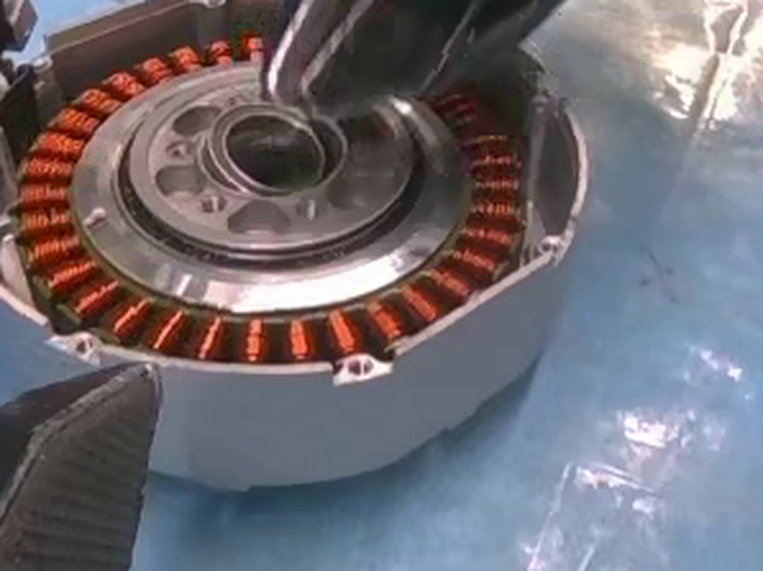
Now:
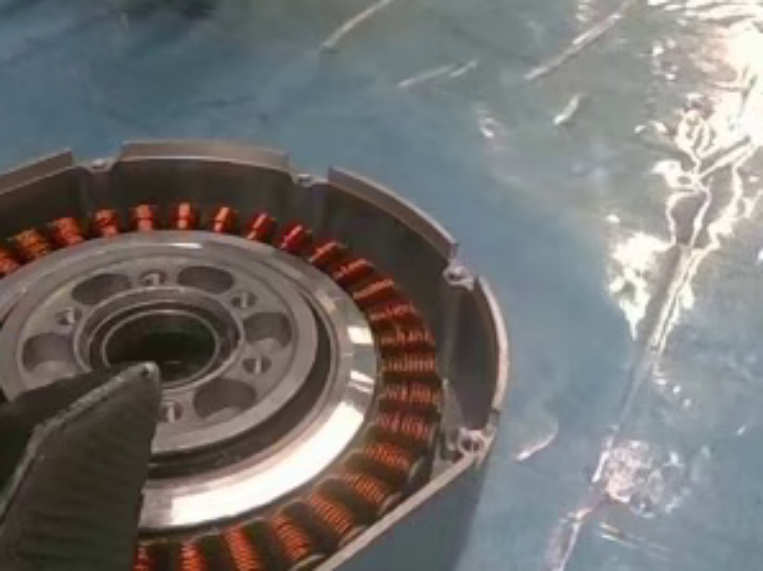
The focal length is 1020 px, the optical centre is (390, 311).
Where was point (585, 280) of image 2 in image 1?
[630, 88]
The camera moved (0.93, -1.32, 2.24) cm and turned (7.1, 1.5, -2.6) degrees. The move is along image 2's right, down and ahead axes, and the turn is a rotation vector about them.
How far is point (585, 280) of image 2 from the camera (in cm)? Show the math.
Match in image 1: (630, 88)
Lens distortion: small
Corrected for the turn = (630, 88) rotated by (-7.1, -1.5, 2.6) degrees = (605, 229)
Parallax in y = 229 - 280 = -51 px
Pixels from centre = 229 - 311 = -82 px
Depth = (focal length * move down - pixels from centre * move ahead) / parallax = (1020 * (-1.32) - (-82) * 2.24) / (-51) = (-1346.4 - (-183.68)) / (-51) = -1162.72 / (-51) = 22.8 cm
